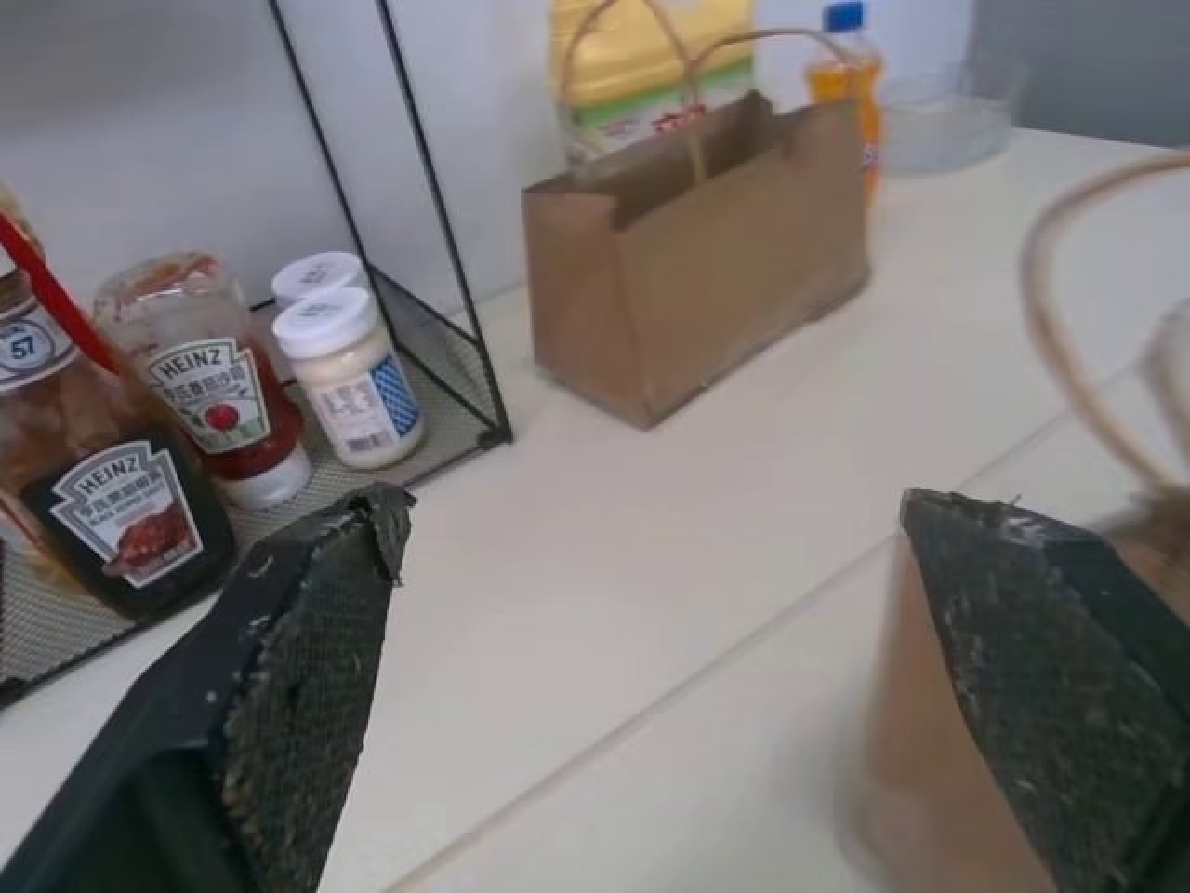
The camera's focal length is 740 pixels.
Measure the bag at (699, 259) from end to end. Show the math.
Actual size ≈ 23.0 cm
Opposite edges: (534, 331), (863, 189)
Apparent size = √((863 - 534)² + (331 - 189)²) = 358 px
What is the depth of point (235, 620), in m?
0.07
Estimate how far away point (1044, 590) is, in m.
0.07
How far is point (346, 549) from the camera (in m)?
0.08
